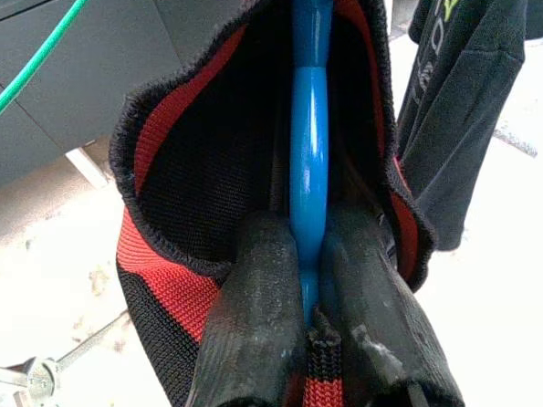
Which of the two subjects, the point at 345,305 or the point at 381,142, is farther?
the point at 381,142

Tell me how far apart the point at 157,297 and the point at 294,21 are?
2.95 inches

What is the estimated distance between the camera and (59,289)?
939mm

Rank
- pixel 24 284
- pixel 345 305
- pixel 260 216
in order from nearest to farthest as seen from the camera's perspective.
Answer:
1. pixel 345 305
2. pixel 260 216
3. pixel 24 284

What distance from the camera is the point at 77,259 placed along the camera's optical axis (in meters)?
0.983

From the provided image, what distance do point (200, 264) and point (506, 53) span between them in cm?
33.4

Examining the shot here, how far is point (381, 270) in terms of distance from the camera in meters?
0.065

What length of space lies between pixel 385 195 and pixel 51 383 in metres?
0.650

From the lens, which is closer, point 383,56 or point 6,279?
point 383,56

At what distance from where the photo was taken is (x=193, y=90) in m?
0.077

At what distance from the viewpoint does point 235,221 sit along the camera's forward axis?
0.352 feet

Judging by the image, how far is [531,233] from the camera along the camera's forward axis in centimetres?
79.3

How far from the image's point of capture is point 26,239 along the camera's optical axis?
105.6cm

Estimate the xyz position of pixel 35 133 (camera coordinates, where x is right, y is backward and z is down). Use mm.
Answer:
(-559, -877, -165)

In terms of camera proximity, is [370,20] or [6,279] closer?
[370,20]

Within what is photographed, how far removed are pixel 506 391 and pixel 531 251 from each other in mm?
300

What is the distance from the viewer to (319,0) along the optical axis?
76mm

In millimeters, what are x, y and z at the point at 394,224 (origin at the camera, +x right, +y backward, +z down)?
(31, -92, 5)

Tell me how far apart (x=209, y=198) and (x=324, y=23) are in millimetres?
52

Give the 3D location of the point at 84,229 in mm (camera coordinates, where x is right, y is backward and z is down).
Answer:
(-523, -1038, 73)

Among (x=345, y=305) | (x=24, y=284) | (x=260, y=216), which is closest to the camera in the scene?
(x=345, y=305)

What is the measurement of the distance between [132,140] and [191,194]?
3.1cm

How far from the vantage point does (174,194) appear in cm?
9.0
